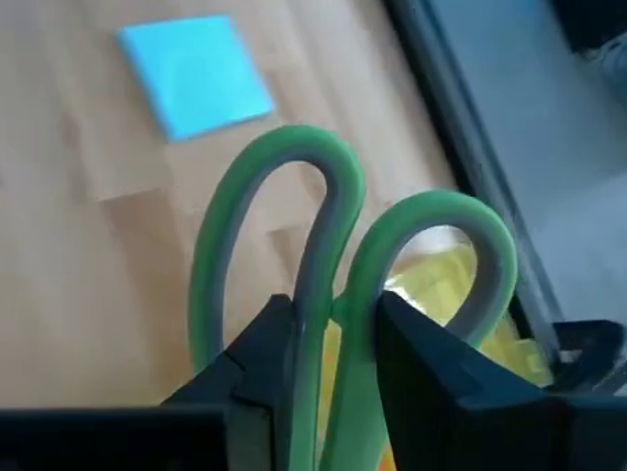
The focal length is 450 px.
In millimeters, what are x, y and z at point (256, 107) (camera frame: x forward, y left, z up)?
(304, 39, 87)

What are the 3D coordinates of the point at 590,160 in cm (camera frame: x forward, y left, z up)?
(226.2, -136.3, 37.3)

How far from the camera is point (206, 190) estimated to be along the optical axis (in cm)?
27.5

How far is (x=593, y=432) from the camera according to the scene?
3.6cm

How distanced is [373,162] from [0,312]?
26.0 cm

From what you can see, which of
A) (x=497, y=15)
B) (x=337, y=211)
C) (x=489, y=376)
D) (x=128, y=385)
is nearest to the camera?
(x=489, y=376)

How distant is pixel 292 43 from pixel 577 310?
201.2cm

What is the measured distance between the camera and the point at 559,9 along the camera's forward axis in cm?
231.6

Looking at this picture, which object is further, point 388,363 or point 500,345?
point 500,345

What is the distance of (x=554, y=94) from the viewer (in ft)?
7.344

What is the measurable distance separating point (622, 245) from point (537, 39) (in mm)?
1098

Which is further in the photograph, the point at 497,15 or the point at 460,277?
the point at 497,15

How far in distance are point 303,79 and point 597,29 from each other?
99.19 inches

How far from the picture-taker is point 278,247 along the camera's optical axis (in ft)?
0.956

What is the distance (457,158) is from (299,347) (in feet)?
1.087

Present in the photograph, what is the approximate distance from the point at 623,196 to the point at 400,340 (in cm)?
274.8

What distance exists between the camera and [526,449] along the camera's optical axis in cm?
4.4

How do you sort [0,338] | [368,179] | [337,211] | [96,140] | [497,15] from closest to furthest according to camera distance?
1. [337,211]
2. [0,338]
3. [96,140]
4. [368,179]
5. [497,15]

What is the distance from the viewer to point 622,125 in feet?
8.191

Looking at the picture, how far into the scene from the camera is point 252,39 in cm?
32.0

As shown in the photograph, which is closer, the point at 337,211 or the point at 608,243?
the point at 337,211

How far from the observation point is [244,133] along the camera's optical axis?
11.75 inches

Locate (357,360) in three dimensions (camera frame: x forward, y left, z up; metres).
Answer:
(0.100, -0.010, -0.028)
